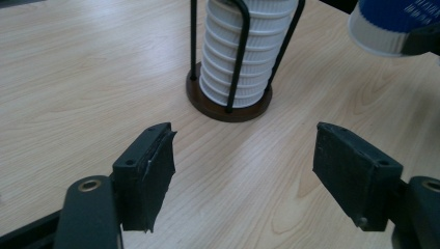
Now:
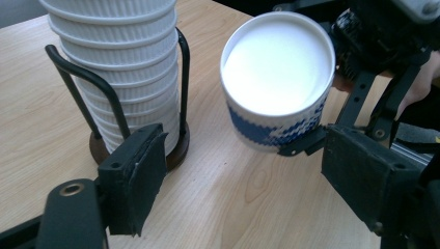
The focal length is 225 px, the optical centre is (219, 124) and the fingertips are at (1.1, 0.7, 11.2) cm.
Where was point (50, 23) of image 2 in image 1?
out of view
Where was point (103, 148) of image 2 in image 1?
[198, 89]
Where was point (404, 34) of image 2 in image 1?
out of view
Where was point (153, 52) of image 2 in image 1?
out of view
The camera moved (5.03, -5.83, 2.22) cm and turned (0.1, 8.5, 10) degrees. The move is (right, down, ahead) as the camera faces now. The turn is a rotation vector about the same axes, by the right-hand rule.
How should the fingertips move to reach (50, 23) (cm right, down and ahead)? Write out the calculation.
Match in image 1: out of view, so can't triangulate
Depth by eye ≈ 13.1 cm
Right of the camera = (x - centre x) × depth / focal length = (50 - 219) × 13.1 / 225 = -9.8 cm
Down from the camera = (y - centre y) × depth / focal length = (23 - 124) × 13.1 / 225 = -5.9 cm
Offset = (right, down, depth) - fingertips = (-9.8, -5.9, 13.1) - (1.1, 0.7, 11.2) = (-10.9, -6.6, 1.9) cm
Would the fingertips close on that exact spot? no
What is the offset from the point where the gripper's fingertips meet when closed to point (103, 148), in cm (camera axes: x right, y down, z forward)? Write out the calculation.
Match in image 1: (198, 89)
Lens distortion: small
Corrected for the turn = (198, 89) rotated by (-0.1, -8.5, -10) degrees = (158, 96)
Shift in x = 158 - 103 = 55 px
Pixels from centre = 158 - 219 = -61 px
Depth = (focal length × move right - pixels from centre × move ahead) / shift = (225 × 5.03 - (-61) × 2.22) / 55 = (1131.75 - (-135.42)) / 55 = 1267.17 / 55 = 23.0 cm
Right of the camera = (x - centre x) × depth / focal length = (103 - 219) × 23.0 / 225 = -11.9 cm
Down from the camera = (y - centre y) × depth / focal length = (148 - 124) × 23.0 / 225 = 2.5 cm
Offset = (right, down, depth) - fingertips = (-11.9, 2.5, 23.0) - (1.1, 0.7, 11.2) = (-13.0, 1.8, 11.8) cm
Would the fingertips close on that exact spot? no
